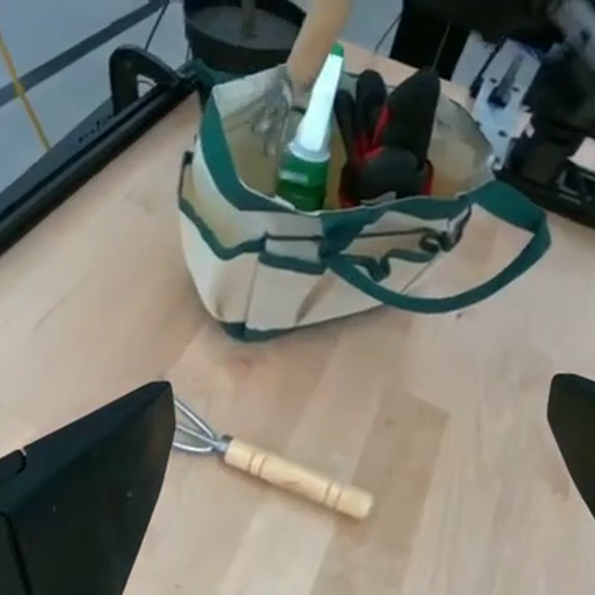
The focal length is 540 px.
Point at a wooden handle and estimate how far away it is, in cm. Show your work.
Location: (283, 473)
Opposite edges: (226, 450), (368, 508)
Apparent size = sqrt((368 - 226)^2 + (508 - 450)^2) = 153 px
Actual size ≈ 9.2 cm
Depth = focal length * actual size / apparent size = 540 * 9.2 / 153 = 32.5 cm
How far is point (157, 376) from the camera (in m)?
0.36
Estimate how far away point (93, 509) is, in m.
0.08
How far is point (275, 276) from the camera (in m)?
0.32
